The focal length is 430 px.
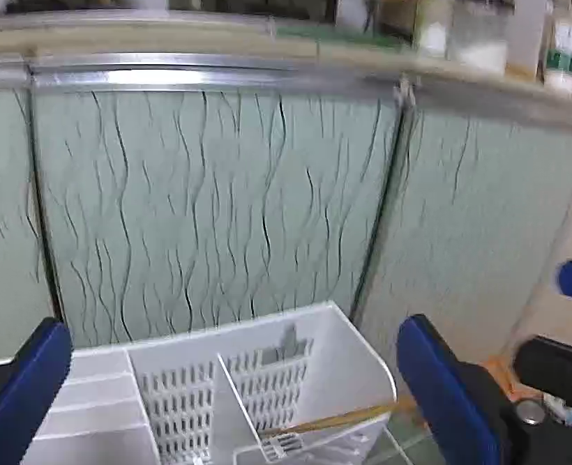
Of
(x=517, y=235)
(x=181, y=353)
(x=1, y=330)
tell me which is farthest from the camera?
(x=517, y=235)

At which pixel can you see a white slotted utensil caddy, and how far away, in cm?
[176, 452], 29.8 cm

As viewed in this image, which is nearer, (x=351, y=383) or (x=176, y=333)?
(x=351, y=383)

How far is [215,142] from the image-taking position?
48.7cm

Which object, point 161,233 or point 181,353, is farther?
point 161,233

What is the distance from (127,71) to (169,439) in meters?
0.37

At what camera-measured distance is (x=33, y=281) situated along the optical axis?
51.6 centimetres

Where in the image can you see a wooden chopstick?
[337,422]

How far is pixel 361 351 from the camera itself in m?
0.26

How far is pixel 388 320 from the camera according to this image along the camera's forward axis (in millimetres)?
692

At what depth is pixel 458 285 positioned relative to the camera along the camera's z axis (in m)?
0.70

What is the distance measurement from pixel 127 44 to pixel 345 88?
10.13 inches

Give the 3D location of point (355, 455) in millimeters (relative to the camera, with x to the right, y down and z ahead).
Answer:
(48, 143, 248)

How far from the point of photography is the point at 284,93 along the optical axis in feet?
1.56

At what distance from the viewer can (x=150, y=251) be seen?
1.768 feet

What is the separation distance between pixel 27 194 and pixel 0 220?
0.06m

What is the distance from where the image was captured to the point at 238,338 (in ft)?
0.84

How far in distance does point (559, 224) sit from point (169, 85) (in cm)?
73.6

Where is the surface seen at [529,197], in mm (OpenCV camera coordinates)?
(421, -53, 650)
